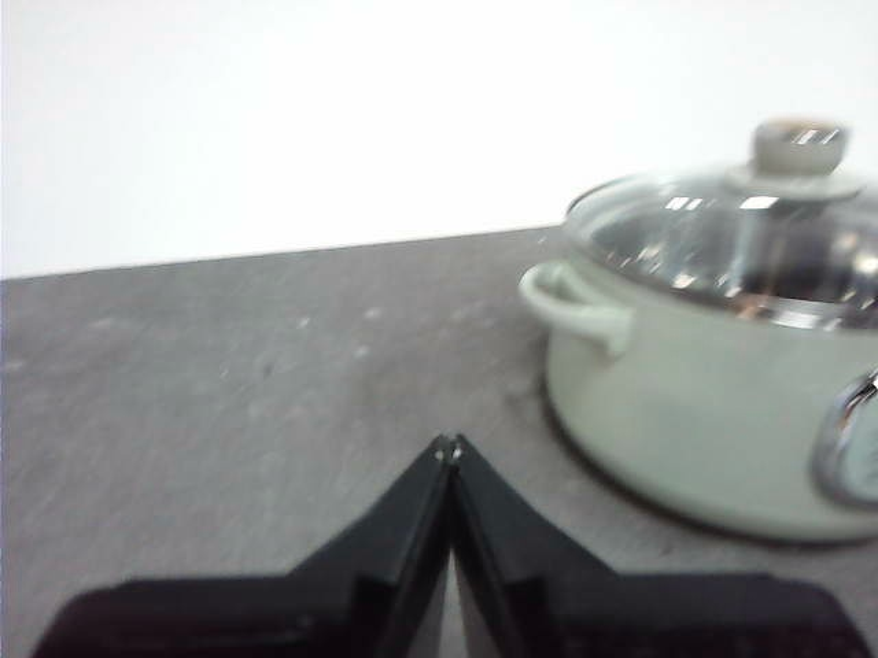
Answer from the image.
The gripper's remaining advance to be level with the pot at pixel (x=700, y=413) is 152 mm.
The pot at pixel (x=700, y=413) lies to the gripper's right.
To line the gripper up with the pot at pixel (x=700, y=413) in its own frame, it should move 120 mm to the right and 71 mm down.
